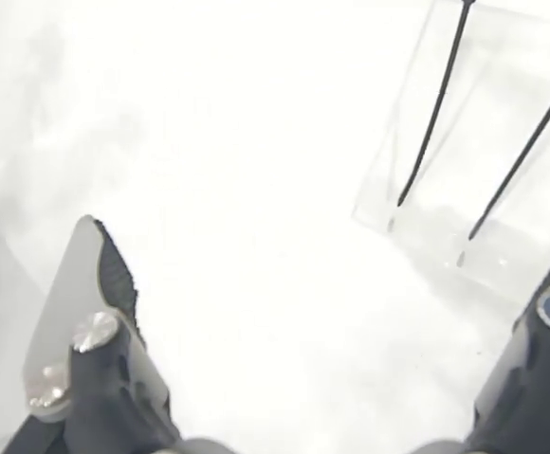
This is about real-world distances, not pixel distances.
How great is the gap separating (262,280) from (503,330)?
133 mm

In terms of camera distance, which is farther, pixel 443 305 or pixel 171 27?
pixel 171 27

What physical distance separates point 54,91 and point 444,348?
0.35m

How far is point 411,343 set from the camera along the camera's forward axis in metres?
0.20

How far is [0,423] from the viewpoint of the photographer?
2352 mm

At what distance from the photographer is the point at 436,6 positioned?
177 mm

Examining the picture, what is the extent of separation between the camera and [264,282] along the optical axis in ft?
0.84

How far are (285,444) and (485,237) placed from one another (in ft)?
0.56

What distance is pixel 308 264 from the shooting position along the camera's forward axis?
235mm

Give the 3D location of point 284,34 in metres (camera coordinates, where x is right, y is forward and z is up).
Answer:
(0.009, 0.229, 0.107)

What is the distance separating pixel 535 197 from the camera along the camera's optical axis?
6.42 inches

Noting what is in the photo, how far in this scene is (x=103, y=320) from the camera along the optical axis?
0.304 ft

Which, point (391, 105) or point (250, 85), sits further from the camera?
point (250, 85)

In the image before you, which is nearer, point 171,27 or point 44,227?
point 171,27

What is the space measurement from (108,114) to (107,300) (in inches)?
10.43

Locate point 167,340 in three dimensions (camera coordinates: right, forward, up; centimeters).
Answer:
(-6.8, 31.5, -7.7)

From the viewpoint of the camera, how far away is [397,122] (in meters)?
0.20
